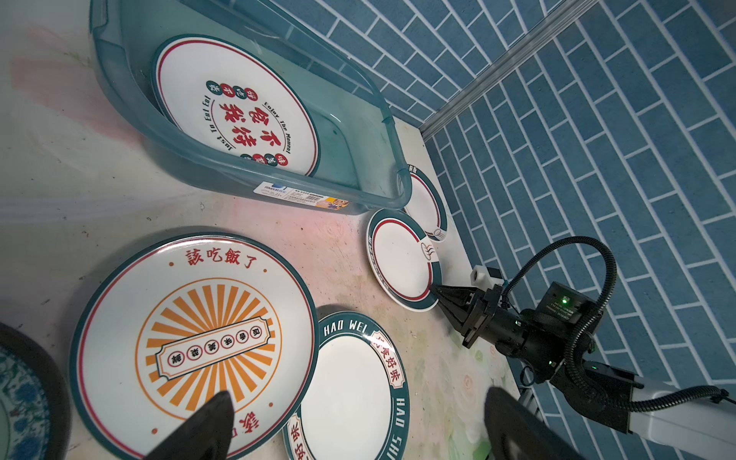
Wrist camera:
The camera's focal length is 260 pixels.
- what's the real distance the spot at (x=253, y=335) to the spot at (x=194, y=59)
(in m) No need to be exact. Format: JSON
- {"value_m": 0.30}
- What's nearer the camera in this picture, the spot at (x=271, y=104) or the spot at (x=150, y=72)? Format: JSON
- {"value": "spot at (x=150, y=72)"}
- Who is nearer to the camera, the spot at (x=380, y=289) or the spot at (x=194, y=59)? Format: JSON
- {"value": "spot at (x=194, y=59)"}
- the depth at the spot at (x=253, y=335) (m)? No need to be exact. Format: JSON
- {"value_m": 0.25}
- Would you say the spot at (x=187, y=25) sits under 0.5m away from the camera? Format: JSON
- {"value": true}
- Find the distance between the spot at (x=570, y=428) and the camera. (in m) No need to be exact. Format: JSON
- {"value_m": 0.60}
